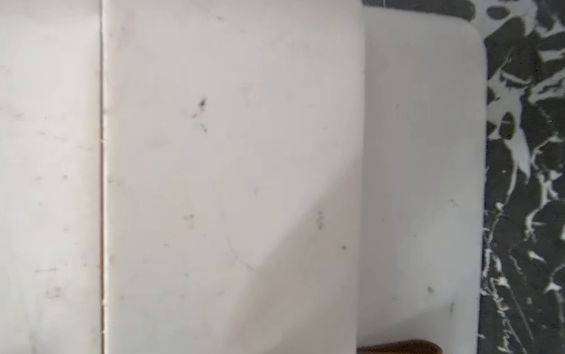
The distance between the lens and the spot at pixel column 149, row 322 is 110 mm.
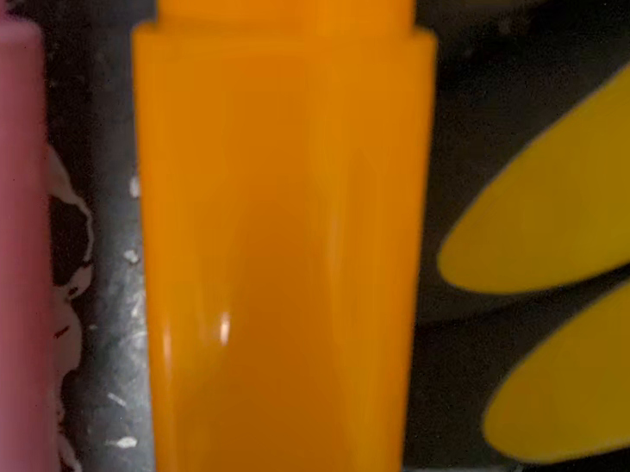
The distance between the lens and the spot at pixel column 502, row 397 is 78 mm.
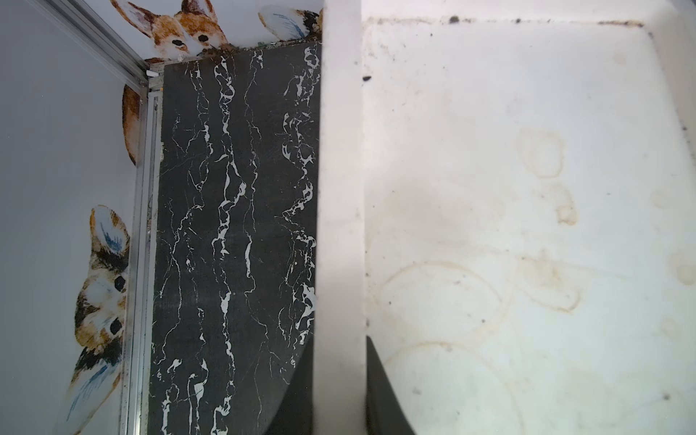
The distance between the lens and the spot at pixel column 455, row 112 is 115 mm.
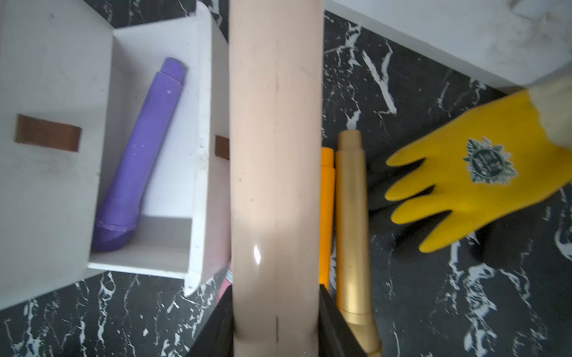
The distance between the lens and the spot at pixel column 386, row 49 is 238 mm.
